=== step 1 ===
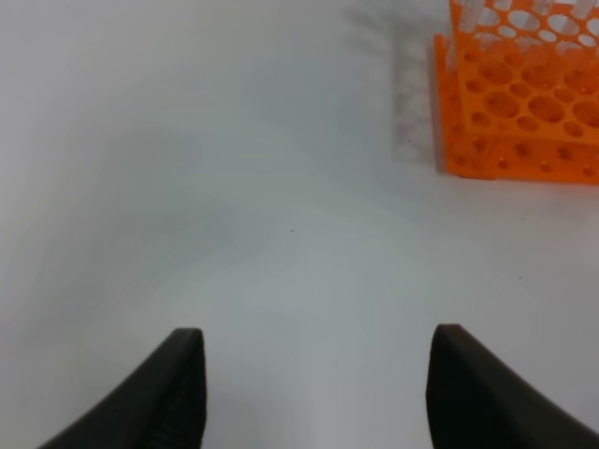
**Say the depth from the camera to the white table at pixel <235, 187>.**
44.5 centimeters

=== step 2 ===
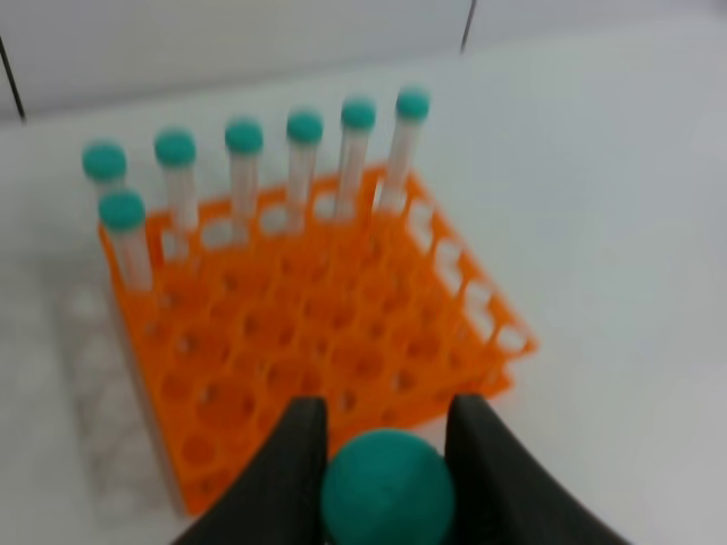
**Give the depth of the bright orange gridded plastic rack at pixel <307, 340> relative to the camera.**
37.0 centimeters

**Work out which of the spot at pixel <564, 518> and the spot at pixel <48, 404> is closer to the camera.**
the spot at pixel <564, 518>

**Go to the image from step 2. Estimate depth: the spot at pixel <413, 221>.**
46.3 centimeters

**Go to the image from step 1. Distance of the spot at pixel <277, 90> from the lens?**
50.6 centimeters

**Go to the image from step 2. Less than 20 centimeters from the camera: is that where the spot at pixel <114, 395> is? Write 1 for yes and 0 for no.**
0

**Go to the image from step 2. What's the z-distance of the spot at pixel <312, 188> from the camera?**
43.1 centimeters

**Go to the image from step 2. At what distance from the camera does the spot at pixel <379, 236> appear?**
45.8 centimeters

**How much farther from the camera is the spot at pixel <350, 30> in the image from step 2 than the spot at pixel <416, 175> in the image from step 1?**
13.3 centimeters

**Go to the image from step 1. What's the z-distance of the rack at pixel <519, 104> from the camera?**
44.6 centimeters

